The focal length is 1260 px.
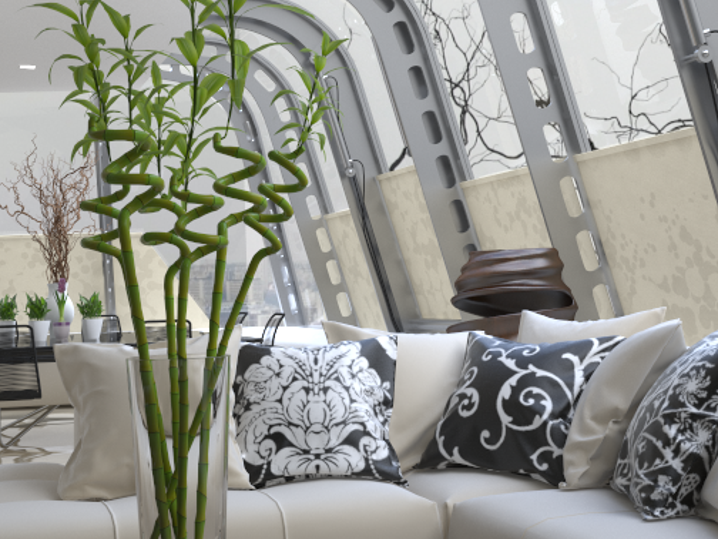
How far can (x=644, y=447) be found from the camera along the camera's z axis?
3184mm

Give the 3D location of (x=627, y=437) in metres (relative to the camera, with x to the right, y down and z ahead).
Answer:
(0.71, 0.44, 3.36)

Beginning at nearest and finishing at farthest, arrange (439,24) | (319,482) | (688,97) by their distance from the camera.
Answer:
(319,482)
(688,97)
(439,24)

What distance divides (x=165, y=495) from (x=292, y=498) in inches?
49.8

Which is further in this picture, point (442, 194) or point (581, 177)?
point (442, 194)

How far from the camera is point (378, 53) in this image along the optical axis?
8.06 meters

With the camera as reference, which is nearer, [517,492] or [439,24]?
[517,492]

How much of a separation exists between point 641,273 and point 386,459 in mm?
2885

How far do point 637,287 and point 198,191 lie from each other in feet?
22.6

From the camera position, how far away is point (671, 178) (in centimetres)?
583

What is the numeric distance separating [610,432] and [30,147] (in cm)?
982

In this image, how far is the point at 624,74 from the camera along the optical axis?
6038 mm

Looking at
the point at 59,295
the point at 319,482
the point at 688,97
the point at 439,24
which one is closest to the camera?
the point at 319,482

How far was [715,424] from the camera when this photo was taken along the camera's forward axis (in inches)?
122

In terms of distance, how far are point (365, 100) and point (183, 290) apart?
23.5 feet

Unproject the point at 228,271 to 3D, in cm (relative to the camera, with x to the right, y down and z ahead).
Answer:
(-133, 2, 1281)

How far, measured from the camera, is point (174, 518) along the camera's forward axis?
2.35 meters

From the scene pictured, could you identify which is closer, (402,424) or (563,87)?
(402,424)

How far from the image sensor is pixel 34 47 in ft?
29.9

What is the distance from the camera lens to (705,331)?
5.98 m

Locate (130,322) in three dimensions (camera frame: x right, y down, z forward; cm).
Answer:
(-233, 54, 1282)

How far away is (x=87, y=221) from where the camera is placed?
41.3 ft

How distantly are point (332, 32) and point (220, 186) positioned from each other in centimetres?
698
